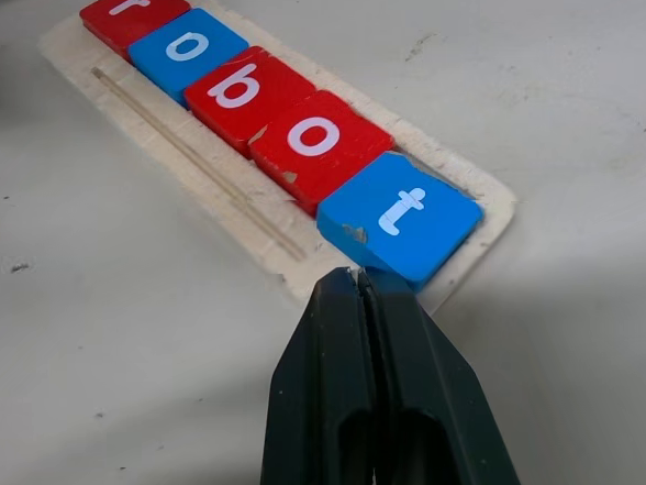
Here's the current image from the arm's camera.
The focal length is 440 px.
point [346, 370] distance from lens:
6.3 centimetres
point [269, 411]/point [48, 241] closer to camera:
point [269, 411]
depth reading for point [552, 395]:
9.8 centimetres
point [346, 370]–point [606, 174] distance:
10.5 centimetres
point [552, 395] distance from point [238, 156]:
10.0 centimetres
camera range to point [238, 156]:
12.7 centimetres
